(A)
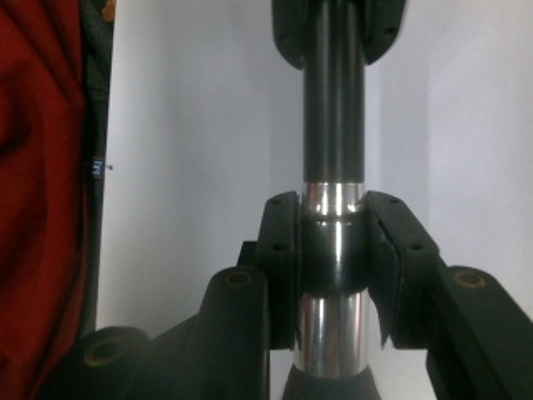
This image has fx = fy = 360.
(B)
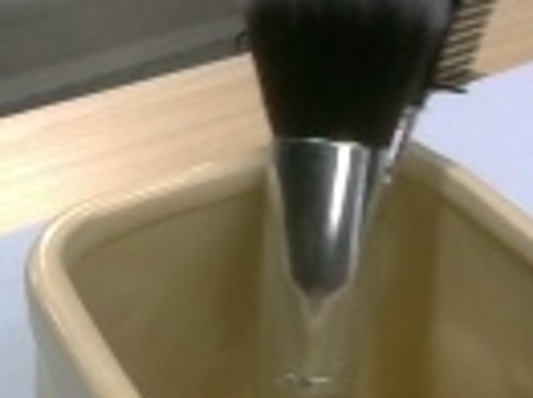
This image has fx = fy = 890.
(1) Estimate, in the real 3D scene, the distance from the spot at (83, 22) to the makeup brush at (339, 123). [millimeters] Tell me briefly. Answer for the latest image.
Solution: Approximately 1629 mm.
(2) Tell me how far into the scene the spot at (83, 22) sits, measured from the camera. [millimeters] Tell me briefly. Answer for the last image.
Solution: Somewhere near 1704 mm.
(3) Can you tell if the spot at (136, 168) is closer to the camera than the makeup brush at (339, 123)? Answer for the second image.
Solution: no
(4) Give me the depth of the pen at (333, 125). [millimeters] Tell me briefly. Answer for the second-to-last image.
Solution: About 81 mm.
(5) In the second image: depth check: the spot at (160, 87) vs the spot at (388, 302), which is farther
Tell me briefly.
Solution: Looks like the spot at (160, 87).
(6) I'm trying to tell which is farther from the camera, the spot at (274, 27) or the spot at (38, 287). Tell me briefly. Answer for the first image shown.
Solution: Looks like the spot at (38, 287).
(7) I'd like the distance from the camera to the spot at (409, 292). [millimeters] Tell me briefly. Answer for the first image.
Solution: Maybe 68 mm.
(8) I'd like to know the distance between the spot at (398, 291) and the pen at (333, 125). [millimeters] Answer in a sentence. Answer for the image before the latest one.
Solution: I get 38 mm.
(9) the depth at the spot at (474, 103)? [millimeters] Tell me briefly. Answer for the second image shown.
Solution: Estimated at 404 mm.
